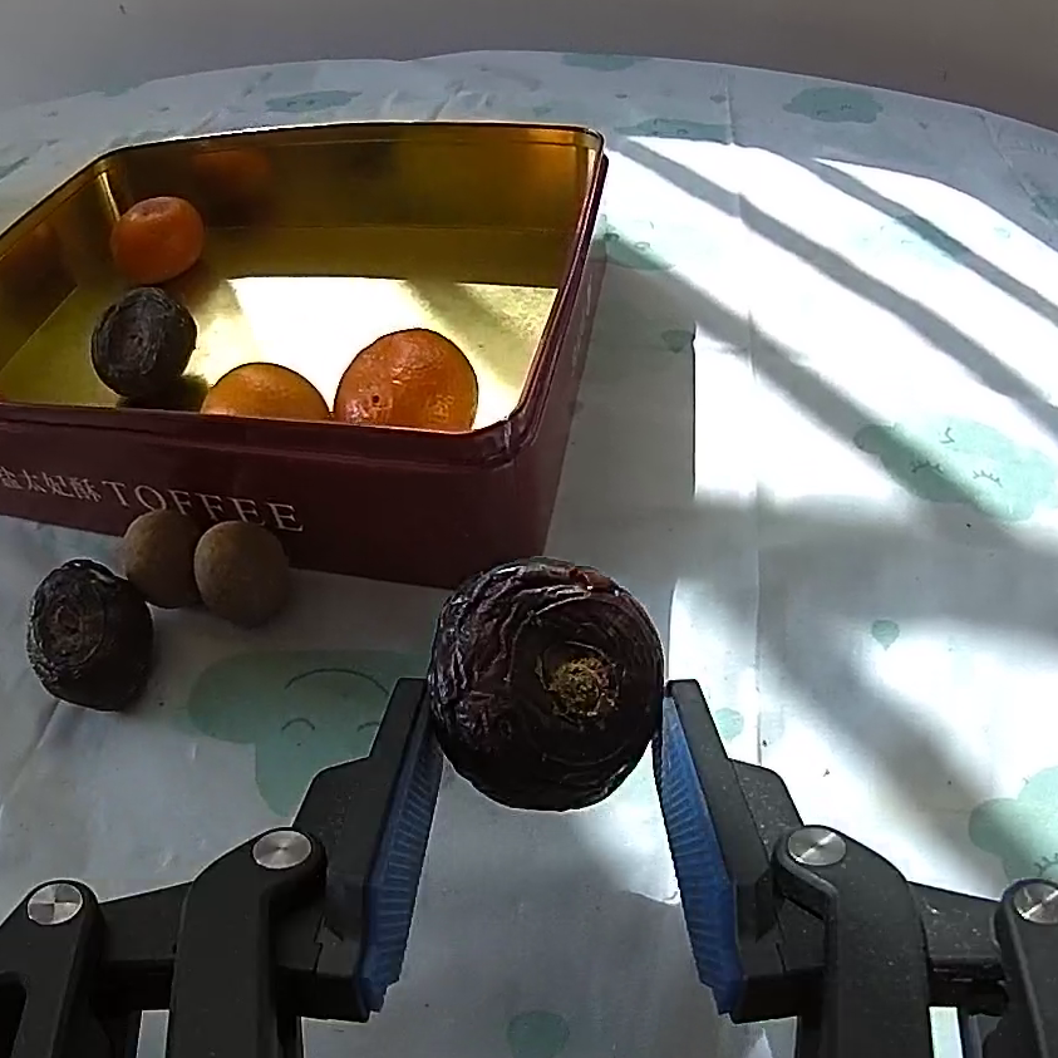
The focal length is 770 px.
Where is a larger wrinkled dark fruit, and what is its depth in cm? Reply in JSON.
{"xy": [546, 658], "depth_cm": 10.7}
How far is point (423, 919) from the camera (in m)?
0.13
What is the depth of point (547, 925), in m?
0.13
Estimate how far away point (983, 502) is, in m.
0.20
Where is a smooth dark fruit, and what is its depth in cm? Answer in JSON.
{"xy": [162, 539], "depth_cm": 17.5}
